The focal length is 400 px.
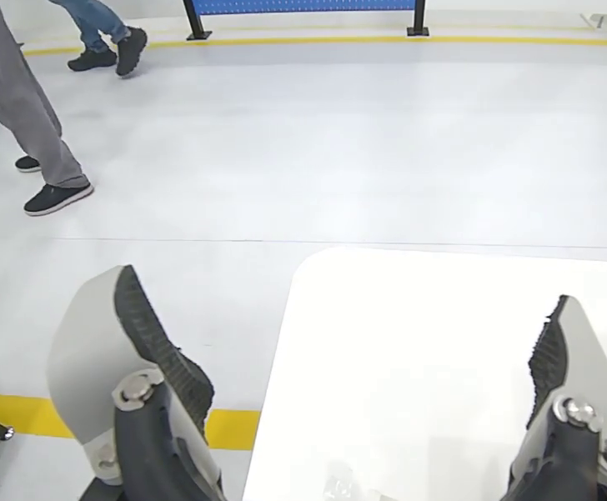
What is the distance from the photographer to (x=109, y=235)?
5.037ft

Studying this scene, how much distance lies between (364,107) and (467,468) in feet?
6.221

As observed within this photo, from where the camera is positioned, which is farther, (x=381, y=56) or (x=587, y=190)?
(x=381, y=56)

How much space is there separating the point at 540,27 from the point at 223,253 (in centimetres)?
249.1

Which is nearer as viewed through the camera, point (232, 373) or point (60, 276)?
point (232, 373)

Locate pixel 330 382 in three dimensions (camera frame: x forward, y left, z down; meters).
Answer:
(0.361, -0.025, 0.121)

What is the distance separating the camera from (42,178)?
183.5 centimetres

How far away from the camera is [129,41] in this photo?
2.341 meters

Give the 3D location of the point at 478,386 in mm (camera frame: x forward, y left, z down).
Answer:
(341, -159, 124)

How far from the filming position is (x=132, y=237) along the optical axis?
1513mm

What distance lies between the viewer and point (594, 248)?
1.238 m

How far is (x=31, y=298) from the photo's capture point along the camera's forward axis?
1391mm

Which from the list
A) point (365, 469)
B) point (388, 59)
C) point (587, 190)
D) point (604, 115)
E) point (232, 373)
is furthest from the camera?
point (388, 59)

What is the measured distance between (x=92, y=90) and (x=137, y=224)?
1230mm

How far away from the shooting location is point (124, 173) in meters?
1.777

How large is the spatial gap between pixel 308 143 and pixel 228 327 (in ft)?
3.095

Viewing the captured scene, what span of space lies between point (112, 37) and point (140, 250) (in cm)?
150.9

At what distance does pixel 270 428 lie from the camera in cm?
33.8

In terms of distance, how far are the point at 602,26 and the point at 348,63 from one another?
169.5 cm

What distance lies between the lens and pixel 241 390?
3.504 ft

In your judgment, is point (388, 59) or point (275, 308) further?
point (388, 59)

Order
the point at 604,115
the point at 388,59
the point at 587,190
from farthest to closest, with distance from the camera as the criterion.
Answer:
the point at 388,59
the point at 604,115
the point at 587,190

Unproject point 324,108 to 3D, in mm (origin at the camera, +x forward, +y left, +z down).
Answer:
(1986, -106, -688)
